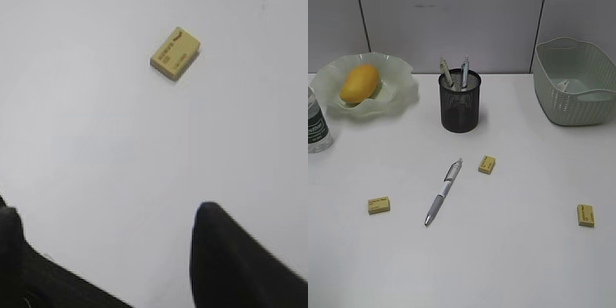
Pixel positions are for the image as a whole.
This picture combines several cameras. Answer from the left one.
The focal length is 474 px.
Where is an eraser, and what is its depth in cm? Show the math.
Position in the image: (176, 54)
Edges: (161, 73), (191, 35)
Apparent size = √((191 - 161)² + (73 - 35)²) = 48 px
Physical size ≈ 3.4 cm
Distance = focal length × physical size / apparent size = 474 × 3.4 / 48 = 33.6 cm
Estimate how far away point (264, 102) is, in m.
0.332
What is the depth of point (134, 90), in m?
0.333
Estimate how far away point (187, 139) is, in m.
0.324
